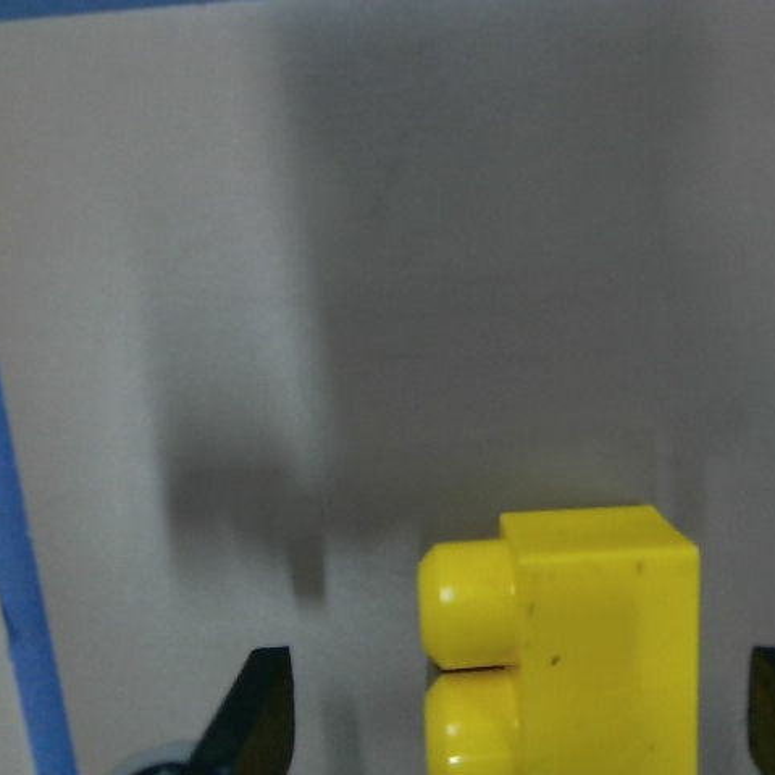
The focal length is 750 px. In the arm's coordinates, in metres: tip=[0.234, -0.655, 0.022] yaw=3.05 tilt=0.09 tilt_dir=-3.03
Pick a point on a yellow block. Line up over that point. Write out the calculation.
Yellow block: at (593, 645)
Spot straight below the gripper: (525, 659)
Error right in the image ≈ 0.012 m
Error up in the image ≈ 0.006 m
Image right, in the arm's axes = (cos(yaw), sin(yaw)) = (cos(3.05), sin(3.05)) = (-0.996, 0.091)
Image up, in the arm's axes = (-sin(yaw), cos(yaw)) = (-0.091, -0.996)
Move = error right · image right + error up · image up = 0.012 · (-0.996, 0.091) + 0.006 · (-0.091, -0.996) = (-0.012, -0.005) m
Target = tip + move = (0.234, -0.655) + (-0.012, -0.005) = (0.222, -0.660) m
Length of the move = √((-0.012)² + (-0.005)²) = 0.013 m
Lined up before the move (within 0.02 m)? 0.013 < 0.02, so yes
